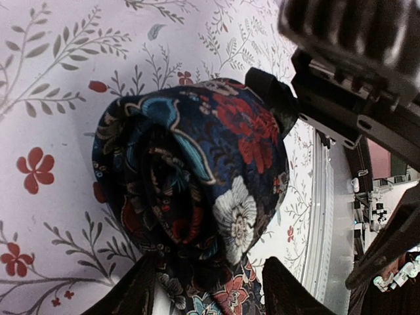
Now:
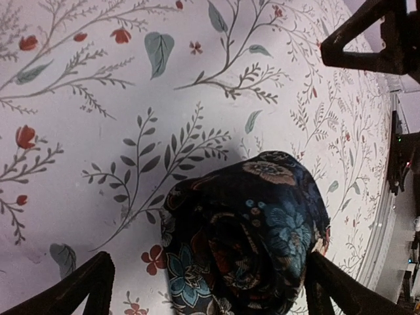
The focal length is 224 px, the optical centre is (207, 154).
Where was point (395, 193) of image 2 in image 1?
[328, 147]
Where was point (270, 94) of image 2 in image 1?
[175, 15]
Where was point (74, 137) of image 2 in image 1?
out of view
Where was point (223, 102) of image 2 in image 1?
[123, 9]
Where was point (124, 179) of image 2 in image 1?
[5, 63]
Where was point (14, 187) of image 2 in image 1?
out of view
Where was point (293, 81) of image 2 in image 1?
[200, 12]
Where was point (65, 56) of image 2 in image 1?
out of view
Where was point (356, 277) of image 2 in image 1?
[309, 228]
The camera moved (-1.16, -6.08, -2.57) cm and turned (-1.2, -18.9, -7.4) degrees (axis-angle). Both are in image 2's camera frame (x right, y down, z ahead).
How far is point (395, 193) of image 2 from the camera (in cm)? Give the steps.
In image 1: (328, 147)
Lens distortion: too large to triangulate
Estimated depth: about 33.3 cm
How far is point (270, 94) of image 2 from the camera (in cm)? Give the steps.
In image 1: (175, 15)
Lens distortion: too large to triangulate
Estimated depth: about 16.8 cm
